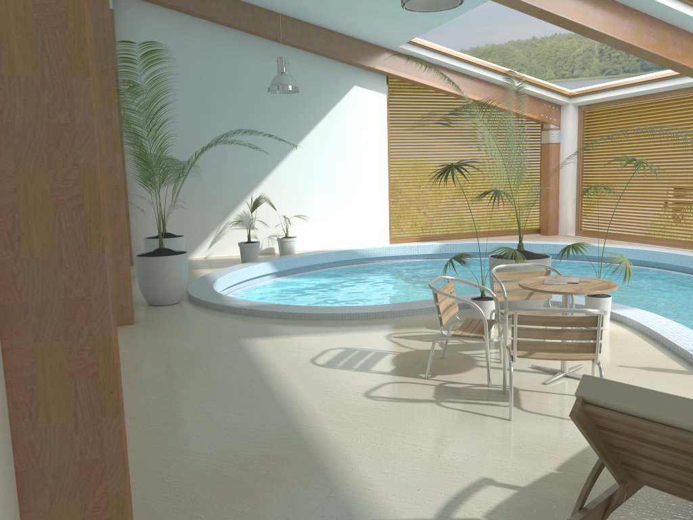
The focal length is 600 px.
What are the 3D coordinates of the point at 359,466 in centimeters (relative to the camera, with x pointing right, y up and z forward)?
(7, -112, 327)

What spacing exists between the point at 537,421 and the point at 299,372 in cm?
192

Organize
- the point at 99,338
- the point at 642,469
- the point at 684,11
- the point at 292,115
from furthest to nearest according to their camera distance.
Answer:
the point at 292,115, the point at 684,11, the point at 642,469, the point at 99,338

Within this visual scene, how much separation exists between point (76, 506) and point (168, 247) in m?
8.24

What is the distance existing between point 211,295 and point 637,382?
203 inches

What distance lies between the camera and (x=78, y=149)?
1715mm

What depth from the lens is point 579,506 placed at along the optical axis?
7.23 feet

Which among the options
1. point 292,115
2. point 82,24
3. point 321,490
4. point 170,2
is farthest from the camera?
point 292,115

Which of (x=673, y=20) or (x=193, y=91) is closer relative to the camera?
(x=673, y=20)

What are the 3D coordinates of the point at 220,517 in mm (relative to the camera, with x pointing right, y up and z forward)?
(-591, -1207, 2812)

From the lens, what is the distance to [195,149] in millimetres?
11749

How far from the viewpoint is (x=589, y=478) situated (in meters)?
2.26

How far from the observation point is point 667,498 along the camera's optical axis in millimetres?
2863

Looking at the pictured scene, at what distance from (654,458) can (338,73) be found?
1145 cm

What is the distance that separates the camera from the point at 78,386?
179 centimetres

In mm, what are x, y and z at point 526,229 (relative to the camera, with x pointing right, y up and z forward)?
(4536, 777, 15152)

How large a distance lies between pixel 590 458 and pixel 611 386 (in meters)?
1.52

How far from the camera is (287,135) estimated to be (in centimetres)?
1232

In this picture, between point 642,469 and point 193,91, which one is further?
point 193,91

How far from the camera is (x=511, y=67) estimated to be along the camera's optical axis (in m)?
19.1

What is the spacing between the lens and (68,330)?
5.79ft

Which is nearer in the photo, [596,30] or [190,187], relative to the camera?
[596,30]

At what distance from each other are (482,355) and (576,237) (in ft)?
31.6
